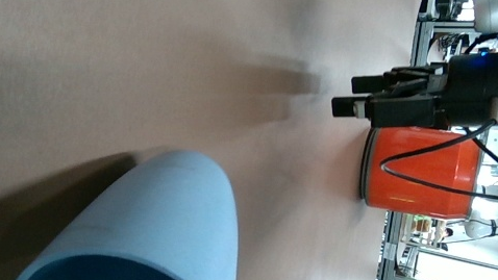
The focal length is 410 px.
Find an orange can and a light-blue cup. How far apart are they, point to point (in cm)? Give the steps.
Orange can: pixel (450, 168), depth ~ 71.5 cm
Light-blue cup: pixel (149, 251), depth ~ 12.4 cm
Offset across the image ~ 38.7 cm
Depth offset = 71.5 - 12.4 = 59.1 cm
Total distance = sqrt(offset across the image**2 + depth offset**2) = sqrt(38.7**2 + 59.1**2) = 70.6 cm
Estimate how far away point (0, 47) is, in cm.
14.5
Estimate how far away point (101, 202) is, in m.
0.148
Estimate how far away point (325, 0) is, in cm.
45.6
